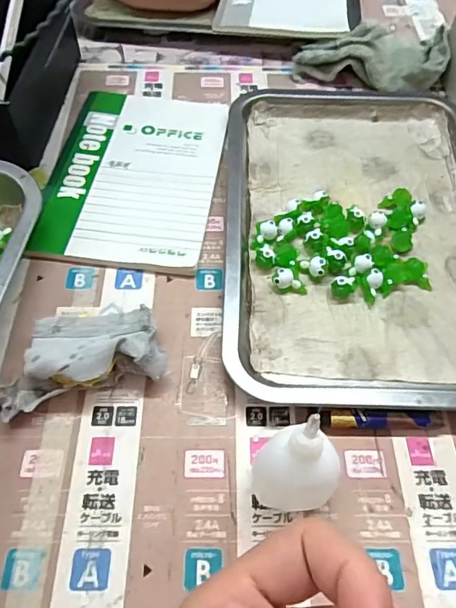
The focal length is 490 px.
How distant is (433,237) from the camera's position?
1.288 ft

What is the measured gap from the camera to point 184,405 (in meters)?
0.309

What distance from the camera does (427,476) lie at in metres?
0.288

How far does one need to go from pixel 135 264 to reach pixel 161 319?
5.2 cm

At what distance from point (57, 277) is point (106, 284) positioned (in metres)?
0.038

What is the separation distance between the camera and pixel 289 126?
18.34 inches

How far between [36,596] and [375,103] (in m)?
0.469

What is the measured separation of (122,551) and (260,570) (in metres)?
0.147

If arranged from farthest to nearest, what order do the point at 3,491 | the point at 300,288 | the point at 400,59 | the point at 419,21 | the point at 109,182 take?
the point at 419,21, the point at 400,59, the point at 109,182, the point at 300,288, the point at 3,491

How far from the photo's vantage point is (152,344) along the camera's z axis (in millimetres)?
301

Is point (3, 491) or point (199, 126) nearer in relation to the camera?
point (3, 491)

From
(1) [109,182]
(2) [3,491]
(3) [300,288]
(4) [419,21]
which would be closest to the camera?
(2) [3,491]

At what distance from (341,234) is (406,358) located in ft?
0.361

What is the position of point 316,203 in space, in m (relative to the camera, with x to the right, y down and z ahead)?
(0.072, -0.082, 0.397)

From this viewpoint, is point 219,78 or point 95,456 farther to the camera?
point 219,78

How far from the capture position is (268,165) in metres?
0.434

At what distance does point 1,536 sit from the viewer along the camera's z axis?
0.266 metres

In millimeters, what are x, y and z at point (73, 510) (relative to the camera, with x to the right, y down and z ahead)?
(-87, 116, 274)

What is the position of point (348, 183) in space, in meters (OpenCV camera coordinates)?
(0.104, -0.104, 0.421)

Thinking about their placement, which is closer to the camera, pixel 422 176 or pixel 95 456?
pixel 95 456

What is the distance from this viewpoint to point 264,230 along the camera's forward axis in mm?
376

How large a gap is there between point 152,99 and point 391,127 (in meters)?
0.234

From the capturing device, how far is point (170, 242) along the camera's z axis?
0.376 meters
